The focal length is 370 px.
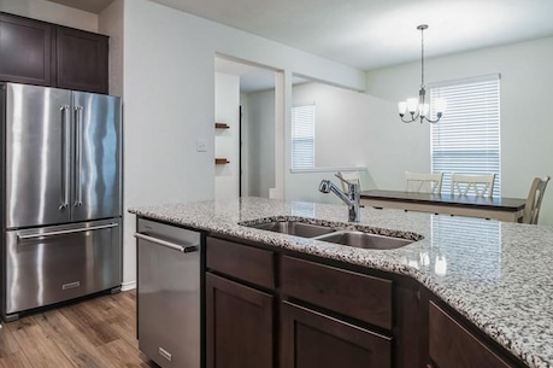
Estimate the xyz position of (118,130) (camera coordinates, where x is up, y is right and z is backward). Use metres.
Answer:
(0.48, -1.43, -3.20)

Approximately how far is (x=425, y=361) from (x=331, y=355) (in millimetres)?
319

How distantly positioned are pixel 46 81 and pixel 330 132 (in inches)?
203

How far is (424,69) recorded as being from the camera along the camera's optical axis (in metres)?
5.85

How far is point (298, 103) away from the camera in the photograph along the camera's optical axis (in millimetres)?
7685

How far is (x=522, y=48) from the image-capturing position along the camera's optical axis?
16.7ft

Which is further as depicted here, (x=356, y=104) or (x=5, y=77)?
(x=356, y=104)

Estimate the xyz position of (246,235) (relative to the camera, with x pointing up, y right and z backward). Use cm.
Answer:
(-21, -13, -148)

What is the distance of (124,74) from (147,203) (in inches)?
48.2

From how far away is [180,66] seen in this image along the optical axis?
3.68 metres

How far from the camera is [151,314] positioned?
6.68ft

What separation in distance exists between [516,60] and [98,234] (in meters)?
5.55

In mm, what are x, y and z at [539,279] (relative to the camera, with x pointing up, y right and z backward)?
(-238, 656, -1000)

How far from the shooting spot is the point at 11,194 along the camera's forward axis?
257cm

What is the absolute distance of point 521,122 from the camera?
5.19 meters

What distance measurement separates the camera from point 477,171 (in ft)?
18.2

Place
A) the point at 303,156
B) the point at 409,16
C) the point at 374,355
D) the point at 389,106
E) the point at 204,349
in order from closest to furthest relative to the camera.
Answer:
the point at 374,355 < the point at 204,349 < the point at 409,16 < the point at 389,106 < the point at 303,156

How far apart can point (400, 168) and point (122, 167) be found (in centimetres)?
455

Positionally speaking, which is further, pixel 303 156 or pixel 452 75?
pixel 303 156

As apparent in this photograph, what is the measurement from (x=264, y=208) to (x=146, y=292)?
2.72 feet

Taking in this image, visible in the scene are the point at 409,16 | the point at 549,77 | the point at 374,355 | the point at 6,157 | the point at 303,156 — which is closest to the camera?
the point at 374,355

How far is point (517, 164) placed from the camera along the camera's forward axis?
5251mm

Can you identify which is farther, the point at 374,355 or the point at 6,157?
the point at 6,157
